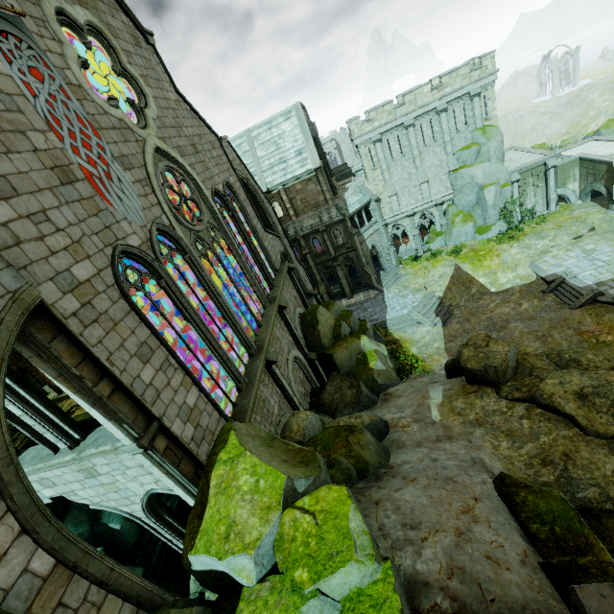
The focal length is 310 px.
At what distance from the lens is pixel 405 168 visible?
108ft

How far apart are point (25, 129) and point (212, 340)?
7631 millimetres

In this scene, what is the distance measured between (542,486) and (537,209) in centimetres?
3550

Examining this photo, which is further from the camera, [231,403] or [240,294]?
[240,294]

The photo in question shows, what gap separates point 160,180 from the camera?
39.3 ft

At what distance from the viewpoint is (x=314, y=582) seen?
5164mm

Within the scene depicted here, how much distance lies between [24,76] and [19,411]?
8457 mm

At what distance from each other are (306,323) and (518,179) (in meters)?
28.0

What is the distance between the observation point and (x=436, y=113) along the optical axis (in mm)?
30422

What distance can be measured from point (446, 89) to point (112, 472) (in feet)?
124

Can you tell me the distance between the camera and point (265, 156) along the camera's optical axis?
32.2 m

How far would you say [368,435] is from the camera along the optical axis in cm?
1100

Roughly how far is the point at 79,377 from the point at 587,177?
44.4 m

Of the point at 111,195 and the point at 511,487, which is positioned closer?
the point at 511,487

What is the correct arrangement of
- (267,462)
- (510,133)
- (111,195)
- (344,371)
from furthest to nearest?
(510,133)
(344,371)
(111,195)
(267,462)

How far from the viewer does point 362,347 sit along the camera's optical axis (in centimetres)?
2117

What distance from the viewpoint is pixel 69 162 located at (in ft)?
26.8

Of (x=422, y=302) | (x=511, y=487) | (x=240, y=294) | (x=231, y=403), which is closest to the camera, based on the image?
(x=511, y=487)

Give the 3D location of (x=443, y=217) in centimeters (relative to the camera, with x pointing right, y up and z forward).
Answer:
(1557, 1022, 3497)

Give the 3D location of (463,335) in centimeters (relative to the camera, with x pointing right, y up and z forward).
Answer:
(1351, -244, 2644)

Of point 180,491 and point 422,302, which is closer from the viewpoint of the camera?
point 180,491

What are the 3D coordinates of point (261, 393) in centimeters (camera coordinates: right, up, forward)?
(-199, -380, 1343)

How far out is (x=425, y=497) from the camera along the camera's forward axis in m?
7.81
